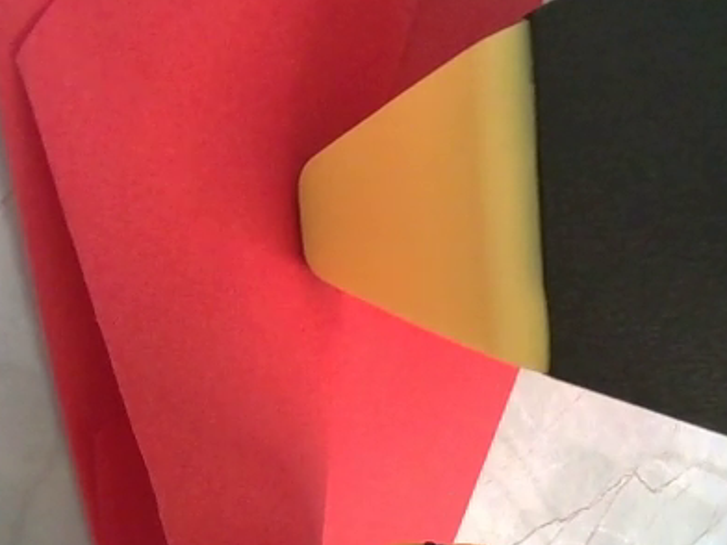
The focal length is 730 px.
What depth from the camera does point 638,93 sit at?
65mm

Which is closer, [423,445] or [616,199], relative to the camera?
[616,199]

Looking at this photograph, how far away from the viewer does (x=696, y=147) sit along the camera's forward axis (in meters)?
0.063

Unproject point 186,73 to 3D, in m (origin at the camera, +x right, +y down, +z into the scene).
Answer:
(-0.020, -0.023, 0.086)

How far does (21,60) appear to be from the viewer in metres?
0.076

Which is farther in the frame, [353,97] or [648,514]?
[648,514]

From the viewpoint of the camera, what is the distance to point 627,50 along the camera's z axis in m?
0.065

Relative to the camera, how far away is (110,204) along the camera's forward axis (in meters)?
0.083

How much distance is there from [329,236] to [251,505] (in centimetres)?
3.8

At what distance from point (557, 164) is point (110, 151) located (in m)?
0.048

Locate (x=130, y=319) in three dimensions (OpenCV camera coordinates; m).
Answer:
(-0.027, 0.006, 0.086)

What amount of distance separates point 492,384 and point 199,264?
0.213 ft

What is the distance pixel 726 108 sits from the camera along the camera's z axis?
6.2 centimetres

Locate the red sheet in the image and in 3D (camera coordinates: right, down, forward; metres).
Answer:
[217, 138], at (-0.017, -0.016, 0.090)

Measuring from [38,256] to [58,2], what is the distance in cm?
2.6

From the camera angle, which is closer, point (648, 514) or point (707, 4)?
point (707, 4)

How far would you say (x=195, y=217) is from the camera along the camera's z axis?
0.090 m

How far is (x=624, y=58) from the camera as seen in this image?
65mm
